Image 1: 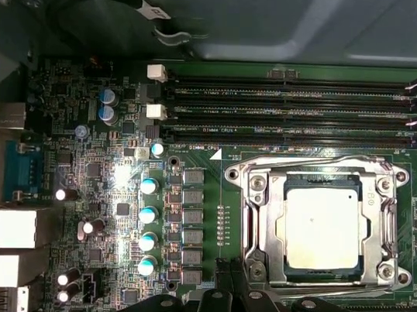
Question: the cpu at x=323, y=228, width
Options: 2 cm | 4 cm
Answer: 4 cm

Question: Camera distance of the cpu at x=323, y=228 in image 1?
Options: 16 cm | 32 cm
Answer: 16 cm

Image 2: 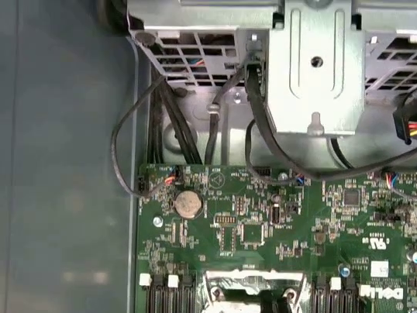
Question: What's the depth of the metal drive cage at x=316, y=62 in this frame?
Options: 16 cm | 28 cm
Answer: 16 cm

